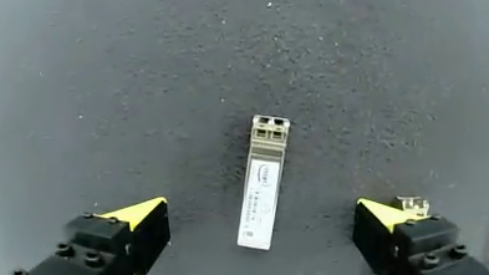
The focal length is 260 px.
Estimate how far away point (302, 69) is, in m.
0.11
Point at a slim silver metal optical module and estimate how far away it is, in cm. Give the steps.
Pixel: (269, 130)
Edges: (246, 180), (279, 184)
Span in pixels = sqrt((279 - 246)**2 + (184 - 180)**2) = 33 px
Actual span ~ 1.3 cm
Distance from the camera = focal length * actual span / span in pixels = 260 * 1.3 / 33 = 10.2 cm
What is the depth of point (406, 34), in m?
0.11
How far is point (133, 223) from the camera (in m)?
0.08
